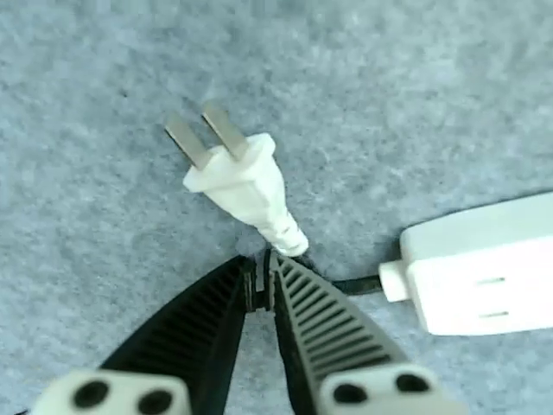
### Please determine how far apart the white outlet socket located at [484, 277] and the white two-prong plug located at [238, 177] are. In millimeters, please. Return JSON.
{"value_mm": 66}

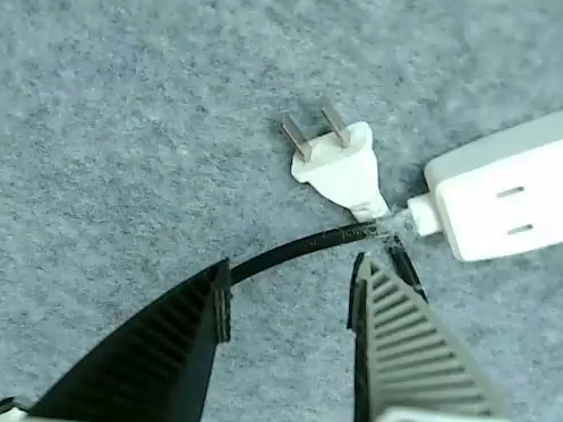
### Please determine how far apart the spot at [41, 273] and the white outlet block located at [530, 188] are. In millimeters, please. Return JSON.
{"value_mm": 168}

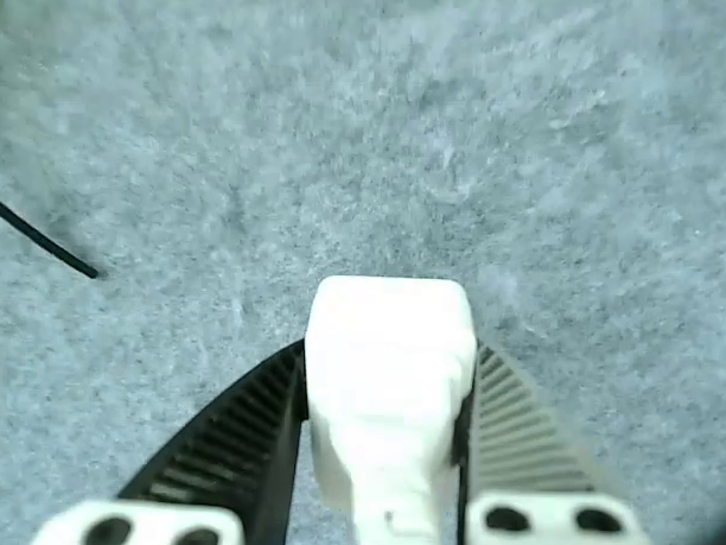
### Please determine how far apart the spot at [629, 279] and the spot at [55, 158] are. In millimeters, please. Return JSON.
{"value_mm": 180}

